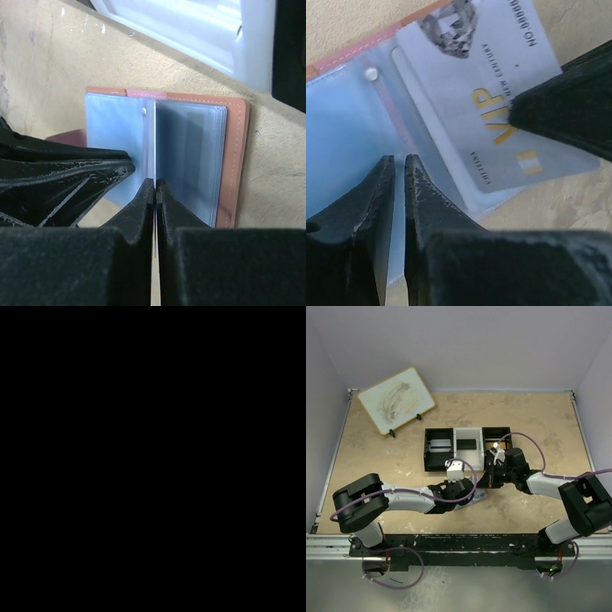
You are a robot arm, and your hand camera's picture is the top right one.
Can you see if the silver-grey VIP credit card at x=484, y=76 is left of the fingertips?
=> Nope.
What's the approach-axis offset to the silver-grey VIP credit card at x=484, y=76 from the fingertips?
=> Around 0.7 inches to go.
